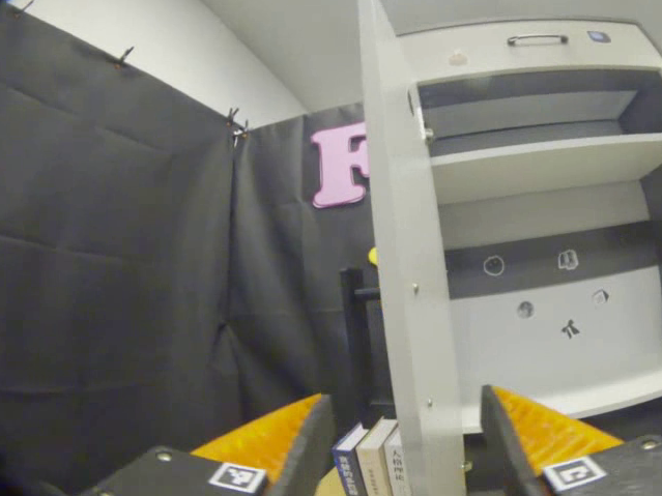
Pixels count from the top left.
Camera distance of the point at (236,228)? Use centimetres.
111.2 centimetres
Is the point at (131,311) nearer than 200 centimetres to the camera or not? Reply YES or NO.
YES
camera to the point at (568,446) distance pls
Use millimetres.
64 millimetres
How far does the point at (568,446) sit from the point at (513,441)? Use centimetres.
1.9 centimetres
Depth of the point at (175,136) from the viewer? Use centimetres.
103.2 centimetres
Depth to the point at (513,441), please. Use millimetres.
77 millimetres
